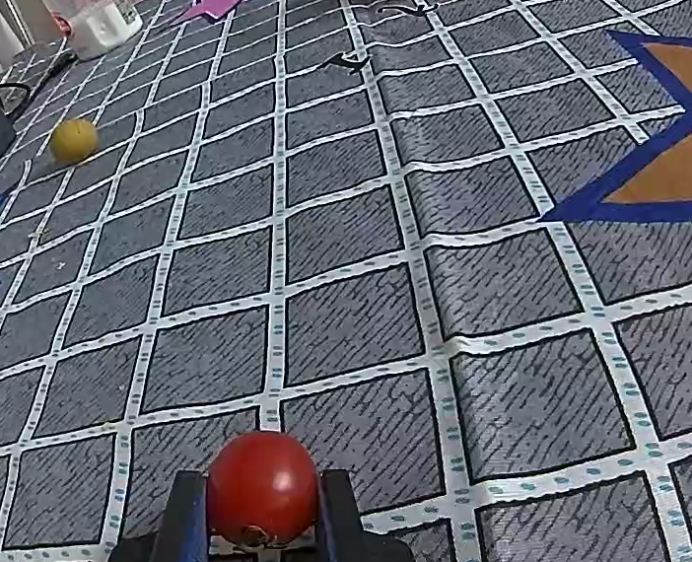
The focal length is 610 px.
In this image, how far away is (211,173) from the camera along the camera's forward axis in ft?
0.814

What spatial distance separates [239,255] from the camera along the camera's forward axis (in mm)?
201

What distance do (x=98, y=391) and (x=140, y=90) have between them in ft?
0.832

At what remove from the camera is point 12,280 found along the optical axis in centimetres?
24.6

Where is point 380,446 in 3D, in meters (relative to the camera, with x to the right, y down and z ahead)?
(0.008, 0.037, 0.133)

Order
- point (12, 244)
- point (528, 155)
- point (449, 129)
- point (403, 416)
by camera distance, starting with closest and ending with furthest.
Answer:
point (403, 416), point (528, 155), point (449, 129), point (12, 244)

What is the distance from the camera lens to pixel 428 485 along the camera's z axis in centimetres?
12.3

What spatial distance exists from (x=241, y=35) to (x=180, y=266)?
0.236 m

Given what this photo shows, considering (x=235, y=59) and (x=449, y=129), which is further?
(x=235, y=59)

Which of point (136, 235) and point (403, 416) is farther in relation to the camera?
point (136, 235)

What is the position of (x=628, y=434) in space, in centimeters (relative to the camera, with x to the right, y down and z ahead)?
(6.1, 3.1, 11.6)

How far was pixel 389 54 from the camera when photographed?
0.275 meters

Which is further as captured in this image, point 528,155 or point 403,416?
point 528,155

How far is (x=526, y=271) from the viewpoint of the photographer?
0.515ft

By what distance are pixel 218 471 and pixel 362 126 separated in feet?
0.528

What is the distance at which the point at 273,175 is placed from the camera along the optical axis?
0.757 ft

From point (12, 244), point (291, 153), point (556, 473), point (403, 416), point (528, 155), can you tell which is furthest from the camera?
point (12, 244)

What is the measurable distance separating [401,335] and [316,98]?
0.495 feet

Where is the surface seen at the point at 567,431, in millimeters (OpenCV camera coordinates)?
(48, 31, 122)

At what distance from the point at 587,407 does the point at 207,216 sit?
0.506 feet

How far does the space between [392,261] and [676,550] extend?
0.109m

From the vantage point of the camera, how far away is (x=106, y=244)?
0.236 meters

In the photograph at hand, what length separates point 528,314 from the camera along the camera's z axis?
14.7cm
